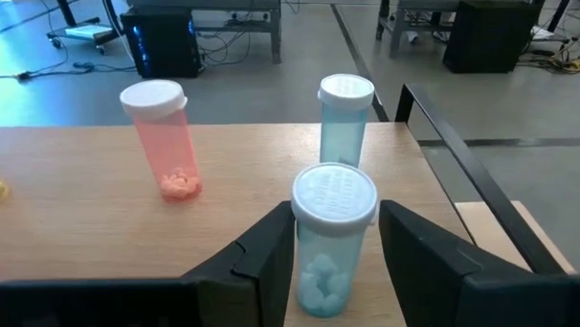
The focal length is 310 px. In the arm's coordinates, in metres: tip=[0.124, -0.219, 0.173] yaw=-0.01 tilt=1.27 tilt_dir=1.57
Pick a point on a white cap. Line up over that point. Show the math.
White cap: at (333, 195)
Going straight down, the gripper lands at: (342, 212)
Gap right in the image ≈ -0.005 m
Gap up in the image ≈ -0.008 m (as if seen from straight overhead; perspective puts the point's pixel above the landing spot)
Image right, in the arm's axes = (cos(yaw), sin(yaw)) = (cos(-0.01), sin(-0.01)) = (1.000, -0.010)
Image up, in the arm's axes = (-sin(yaw), cos(yaw)) = (0.010, 1.000)
Move = gap right × image right + gap up × image up = -0.005 × (1.000, -0.010) + (-0.008) × (0.010, 1.000) = (-0.005, -0.008) m
New position = tip + move = (0.124, -0.219) + (-0.005, -0.008) = (0.119, -0.227) m
Distance to move = √((-0.005)² + (-0.008)²) = 0.009 m
Lined up to begin with (within 0.02 m)? 0.009 < 0.02, so yes
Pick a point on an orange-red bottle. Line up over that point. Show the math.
Orange-red bottle: at (165, 139)
Going straight down, the gripper lands at: (342, 212)
Gap right in the image ≈ -0.081 m
Gap up in the image ≈ 0.046 m
Image right, in the arm's axes = (cos(yaw), sin(yaw)) = (cos(-0.01), sin(-0.01)) = (1.000, -0.010)
Image up, in the arm's axes = (-sin(yaw), cos(yaw)) = (0.010, 1.000)
Move = gap right × image right + gap up × image up = -0.081 × (1.000, -0.010) + 0.046 × (0.010, 1.000) = (-0.081, 0.047) m
New position = tip + move = (0.124, -0.219) + (-0.081, 0.047) = (0.043, -0.172) m
Distance to move = √((-0.081)² + 0.047²) = 0.094 m
Lined up to begin with (within 0.02 m)? 0.094 ≥ 0.02, so no
